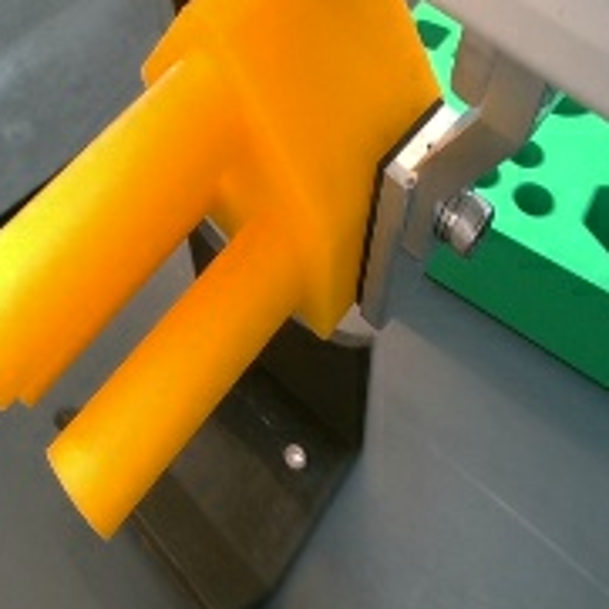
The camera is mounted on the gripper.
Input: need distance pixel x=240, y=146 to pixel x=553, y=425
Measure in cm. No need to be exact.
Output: 24 centimeters
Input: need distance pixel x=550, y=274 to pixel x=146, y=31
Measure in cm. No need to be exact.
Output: 35 centimeters
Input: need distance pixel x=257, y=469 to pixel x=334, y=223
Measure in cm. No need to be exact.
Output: 17 centimeters
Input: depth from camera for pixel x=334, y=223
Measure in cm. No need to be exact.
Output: 12 centimeters
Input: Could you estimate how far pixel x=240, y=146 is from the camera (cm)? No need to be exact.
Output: 12 centimeters
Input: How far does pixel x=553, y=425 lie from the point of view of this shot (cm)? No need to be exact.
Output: 29 centimeters
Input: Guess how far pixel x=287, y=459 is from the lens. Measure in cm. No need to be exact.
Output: 27 centimeters
